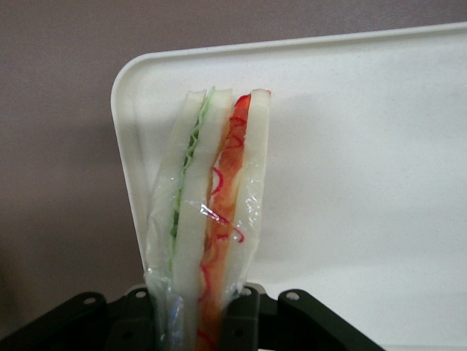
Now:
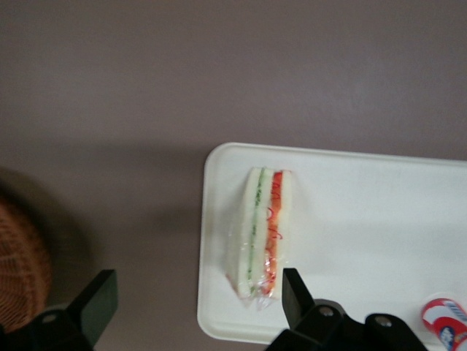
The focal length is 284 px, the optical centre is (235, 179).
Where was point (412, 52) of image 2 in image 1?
out of view
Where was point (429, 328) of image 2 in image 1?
out of view
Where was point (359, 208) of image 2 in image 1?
[385, 144]
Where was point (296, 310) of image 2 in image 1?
on the gripper
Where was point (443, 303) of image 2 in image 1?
out of view
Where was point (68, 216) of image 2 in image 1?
out of view
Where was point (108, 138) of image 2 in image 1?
out of view
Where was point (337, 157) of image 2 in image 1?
[336, 56]
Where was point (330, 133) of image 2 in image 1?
[317, 12]
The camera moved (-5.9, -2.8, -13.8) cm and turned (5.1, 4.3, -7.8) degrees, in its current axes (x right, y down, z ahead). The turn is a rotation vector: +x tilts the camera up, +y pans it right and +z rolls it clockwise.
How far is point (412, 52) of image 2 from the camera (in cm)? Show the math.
Match in image 1: out of view, so can't triangulate
Depth by eye ≈ 30.6 cm
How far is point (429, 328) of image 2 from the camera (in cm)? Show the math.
Match in image 1: out of view, so can't triangulate
Depth by eye ≈ 35.3 cm
